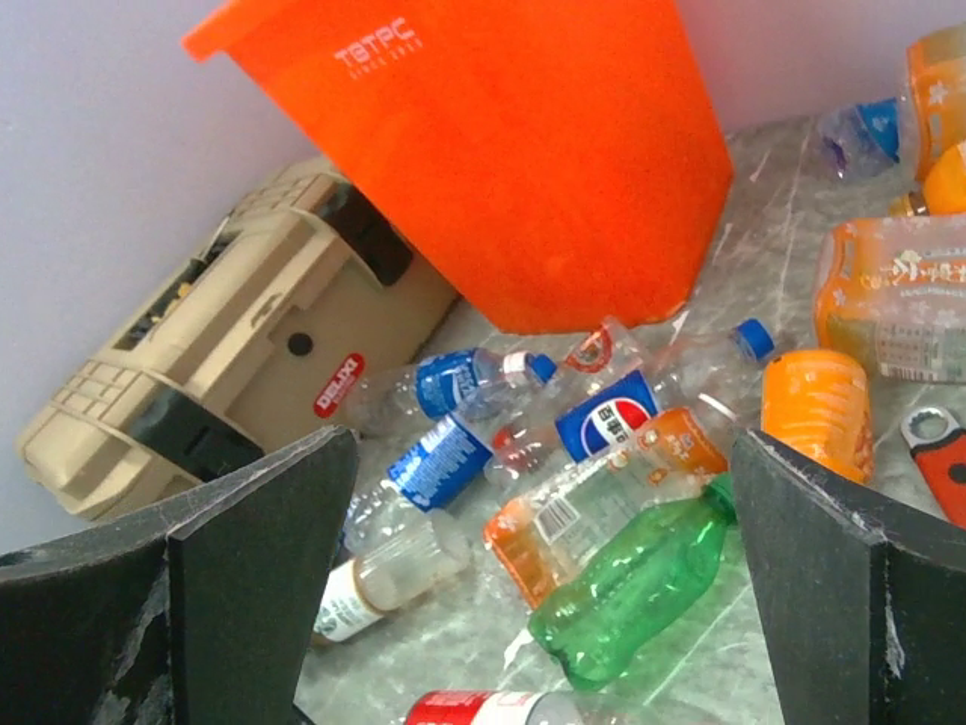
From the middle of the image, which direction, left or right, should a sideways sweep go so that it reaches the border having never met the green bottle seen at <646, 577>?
Left
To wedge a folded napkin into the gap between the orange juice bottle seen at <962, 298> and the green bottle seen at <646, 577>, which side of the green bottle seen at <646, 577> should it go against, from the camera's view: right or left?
Right
